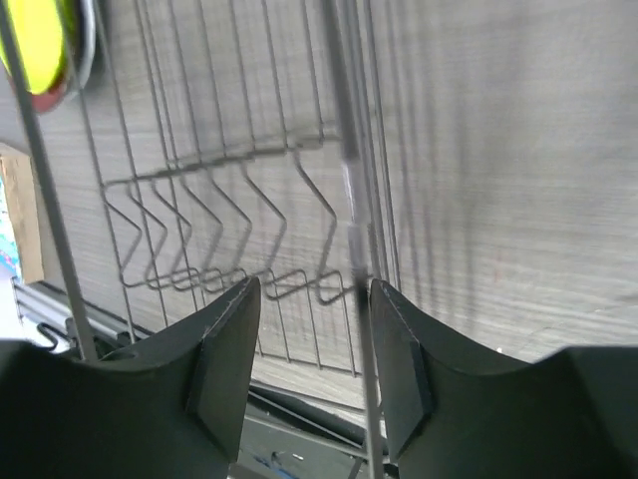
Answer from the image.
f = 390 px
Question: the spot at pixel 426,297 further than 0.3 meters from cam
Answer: No

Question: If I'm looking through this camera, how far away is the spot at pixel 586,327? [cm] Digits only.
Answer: 20.7

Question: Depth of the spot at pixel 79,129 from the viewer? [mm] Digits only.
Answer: 454

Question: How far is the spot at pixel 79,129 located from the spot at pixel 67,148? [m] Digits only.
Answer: 0.043

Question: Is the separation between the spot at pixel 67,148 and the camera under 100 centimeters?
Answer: Yes

